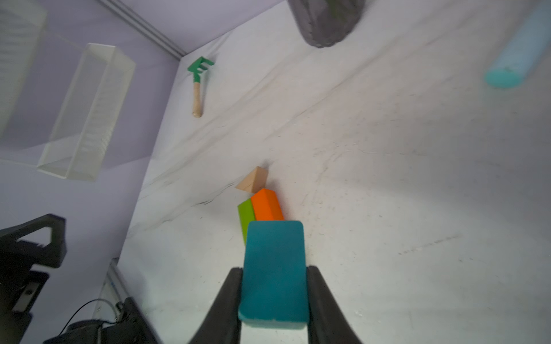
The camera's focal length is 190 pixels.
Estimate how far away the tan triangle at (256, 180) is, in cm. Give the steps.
Real span: about 4.7 cm
Edge pixels: (245, 191), (267, 170)
Apparent span = sqrt((267 - 245)^2 + (191 - 170)^2) = 30 px
Depth = focal length * real span / apparent span = 190 * 4.7 / 30 = 29.8 cm
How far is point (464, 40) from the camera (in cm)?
20.9
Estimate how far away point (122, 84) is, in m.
0.517
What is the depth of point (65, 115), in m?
0.518
